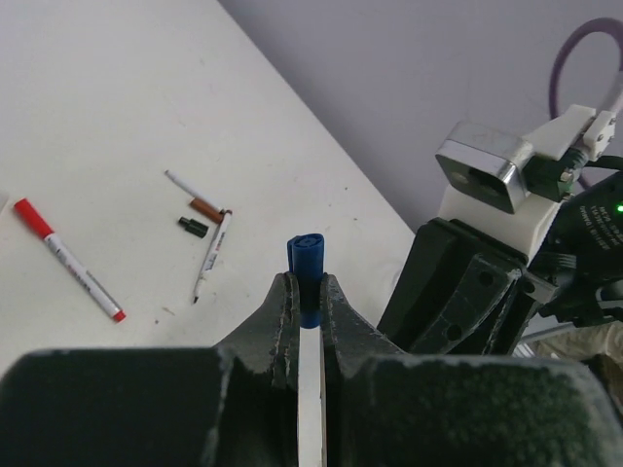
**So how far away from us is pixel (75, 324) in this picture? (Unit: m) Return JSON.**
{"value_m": 0.328}

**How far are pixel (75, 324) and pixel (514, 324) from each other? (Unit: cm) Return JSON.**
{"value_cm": 34.1}

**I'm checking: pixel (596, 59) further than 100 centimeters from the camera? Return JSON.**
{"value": false}

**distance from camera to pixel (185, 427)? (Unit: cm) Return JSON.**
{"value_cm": 3.8}

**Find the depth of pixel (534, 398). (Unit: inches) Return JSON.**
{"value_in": 1.2}

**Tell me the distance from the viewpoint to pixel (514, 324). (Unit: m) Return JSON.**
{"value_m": 0.213}

